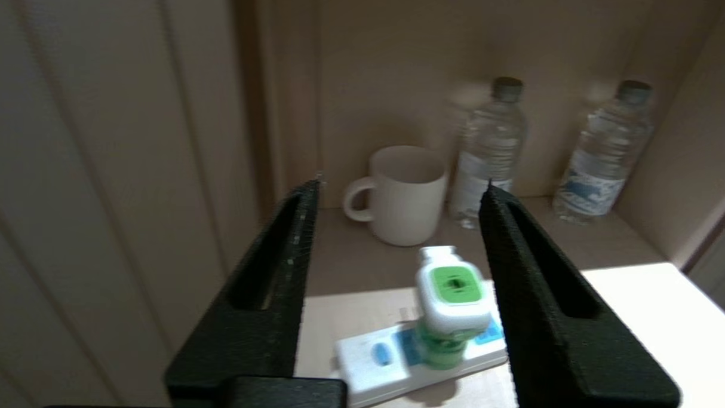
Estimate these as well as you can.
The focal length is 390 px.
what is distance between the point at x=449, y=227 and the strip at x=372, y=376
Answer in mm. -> About 243 millimetres.
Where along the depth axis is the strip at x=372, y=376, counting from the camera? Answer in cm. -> About 31.5 centimetres.
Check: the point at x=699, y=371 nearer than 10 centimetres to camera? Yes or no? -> No.
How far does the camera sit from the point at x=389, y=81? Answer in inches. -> About 17.5 inches.
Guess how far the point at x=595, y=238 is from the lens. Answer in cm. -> About 50.1 centimetres.
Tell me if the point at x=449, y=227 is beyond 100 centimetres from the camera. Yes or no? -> No.
